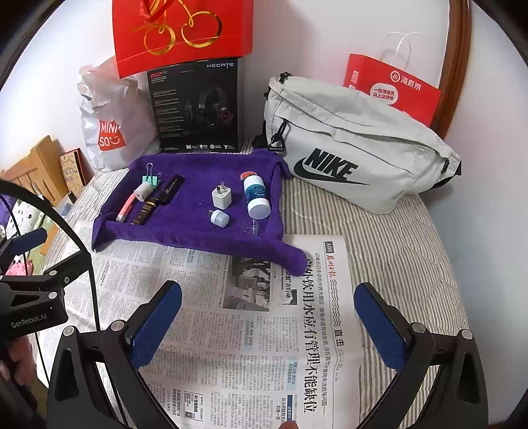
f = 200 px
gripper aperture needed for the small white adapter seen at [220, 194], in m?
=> My estimate is 0.038 m.
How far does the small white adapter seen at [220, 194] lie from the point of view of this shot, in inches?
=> It's about 12.9 in away.
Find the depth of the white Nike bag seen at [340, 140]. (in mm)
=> Maybe 316 mm.
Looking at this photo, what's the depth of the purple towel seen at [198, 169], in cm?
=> About 40.9 cm from the camera.
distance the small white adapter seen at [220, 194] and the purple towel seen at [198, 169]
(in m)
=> Just about 0.128 m.
